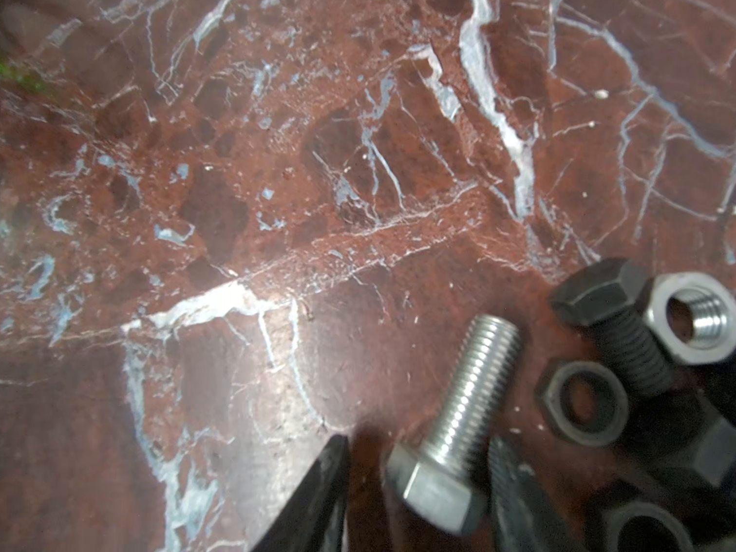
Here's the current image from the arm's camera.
- So, the dark nut at (x=598, y=431) or the silver nut at (x=712, y=343), which would you say is closer to the gripper's fingertips?
- the dark nut
- The large silver screw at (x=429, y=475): which way does the silver nut at (x=712, y=343) have to move to get there, right or left?
- left
- Which way, up or down in the image, would the silver nut at (x=712, y=343) have to slide to end up at the large silver screw?
- down
